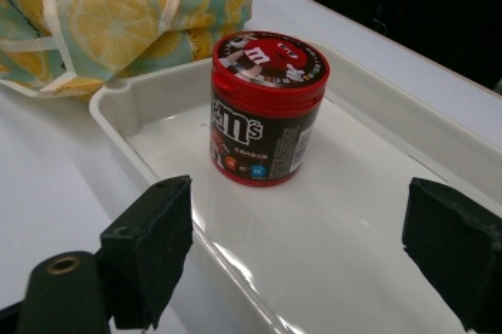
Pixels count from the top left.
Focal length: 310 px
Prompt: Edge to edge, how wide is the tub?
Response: 2.3 inches

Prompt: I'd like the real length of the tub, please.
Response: 3.6 inches

